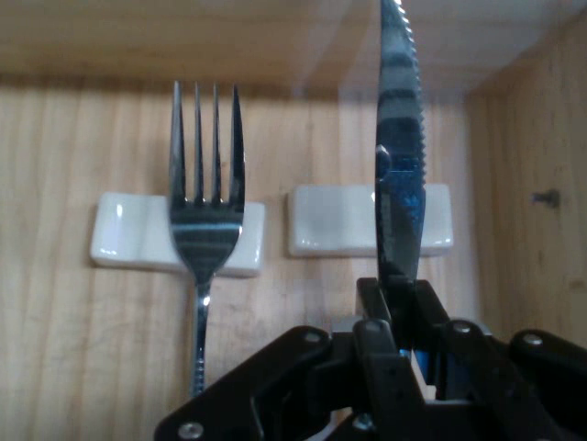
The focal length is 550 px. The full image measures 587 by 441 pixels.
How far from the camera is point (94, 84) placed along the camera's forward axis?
270 mm

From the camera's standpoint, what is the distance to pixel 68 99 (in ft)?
0.879

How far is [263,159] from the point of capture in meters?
0.264

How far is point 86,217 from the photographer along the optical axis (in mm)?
254

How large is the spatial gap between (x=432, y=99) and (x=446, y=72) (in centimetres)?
1.9

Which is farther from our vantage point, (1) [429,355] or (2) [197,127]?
(2) [197,127]

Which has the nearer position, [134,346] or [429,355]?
[429,355]

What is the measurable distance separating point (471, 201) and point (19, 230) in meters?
0.208

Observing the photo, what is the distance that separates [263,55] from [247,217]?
73 mm

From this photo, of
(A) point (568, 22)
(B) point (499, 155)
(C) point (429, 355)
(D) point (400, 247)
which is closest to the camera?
(C) point (429, 355)

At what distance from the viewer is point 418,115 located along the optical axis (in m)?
0.167

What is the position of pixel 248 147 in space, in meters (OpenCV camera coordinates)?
(-0.022, -0.035, 0.265)

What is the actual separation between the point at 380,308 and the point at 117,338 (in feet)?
0.429

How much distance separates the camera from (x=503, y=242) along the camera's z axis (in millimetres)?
257

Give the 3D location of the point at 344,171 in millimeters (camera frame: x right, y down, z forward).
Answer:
(24, -23, 264)

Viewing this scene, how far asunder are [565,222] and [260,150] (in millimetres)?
136

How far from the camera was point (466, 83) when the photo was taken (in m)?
0.268

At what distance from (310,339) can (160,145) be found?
0.158 meters

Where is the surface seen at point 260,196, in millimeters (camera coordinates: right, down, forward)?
(-16, -11, 259)

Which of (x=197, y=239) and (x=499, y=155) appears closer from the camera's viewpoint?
(x=197, y=239)

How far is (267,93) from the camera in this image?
0.272 m

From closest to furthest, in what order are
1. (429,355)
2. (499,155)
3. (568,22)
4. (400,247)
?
(429,355)
(400,247)
(568,22)
(499,155)

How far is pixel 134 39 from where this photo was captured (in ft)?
0.783
